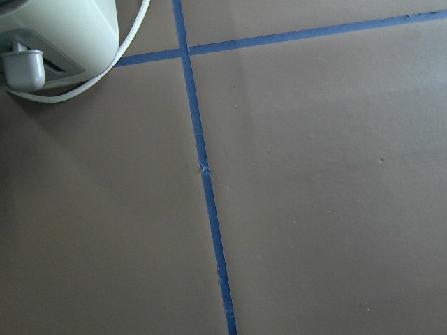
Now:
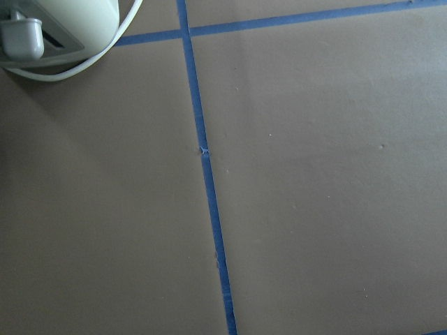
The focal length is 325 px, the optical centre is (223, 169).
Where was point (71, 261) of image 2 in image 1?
[74, 279]
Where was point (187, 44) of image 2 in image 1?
[186, 63]
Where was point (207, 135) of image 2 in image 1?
[207, 153]
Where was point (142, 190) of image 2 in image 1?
[144, 208]
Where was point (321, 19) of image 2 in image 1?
[319, 35]
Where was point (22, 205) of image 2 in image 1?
[26, 225]
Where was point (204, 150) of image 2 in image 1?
[204, 167]
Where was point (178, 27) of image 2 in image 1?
[177, 46]
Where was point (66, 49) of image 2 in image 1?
[67, 73]
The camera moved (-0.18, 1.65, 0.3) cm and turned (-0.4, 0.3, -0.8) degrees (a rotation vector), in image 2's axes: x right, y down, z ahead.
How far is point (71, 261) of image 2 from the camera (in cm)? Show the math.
In image 1: (74, 279)
Lens distortion: small
Corrected for the turn = (74, 279) rotated by (0.4, -0.3, 0.8) degrees = (71, 275)
Parallax in y = 275 - 261 = 14 px
Pixels from centre = 275 - 169 = 106 px
Depth = (focal length * move down - pixels from centre * move ahead) / parallax = (325 * 1.65 - 106 * 0.3) / 14 = (536.25 - 31.8) / 14 = 504.45 / 14 = 36.0 cm
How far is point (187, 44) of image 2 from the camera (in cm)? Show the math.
In image 1: (186, 63)
Lens distortion: small
Corrected for the turn = (186, 63) rotated by (0.4, -0.3, 0.8) degrees = (186, 60)
Parallax in y = 60 - 44 = 16 px
Pixels from centre = 60 - 169 = -109 px
Depth = (focal length * move down - pixels from centre * move ahead) / parallax = (325 * 1.65 - (-109) * 0.3) / 16 = (536.25 - (-32.7)) / 16 = 568.95 / 16 = 35.6 cm
